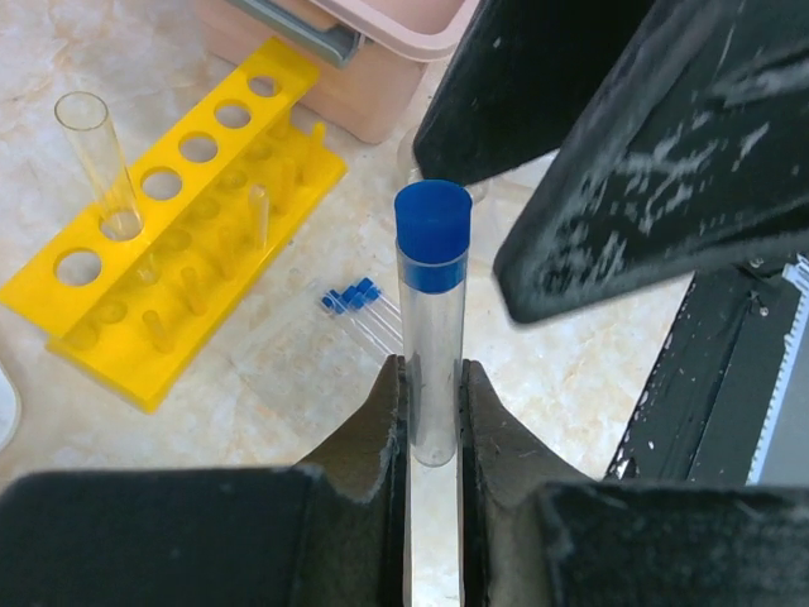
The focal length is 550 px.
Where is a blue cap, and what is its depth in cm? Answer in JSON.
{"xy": [434, 202], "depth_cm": 9.0}
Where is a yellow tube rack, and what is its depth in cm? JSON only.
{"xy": [128, 323], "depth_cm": 35.0}
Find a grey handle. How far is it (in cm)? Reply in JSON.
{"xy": [333, 43], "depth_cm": 33.6}
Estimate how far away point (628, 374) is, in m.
0.473
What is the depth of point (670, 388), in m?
0.479
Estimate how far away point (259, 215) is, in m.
0.348
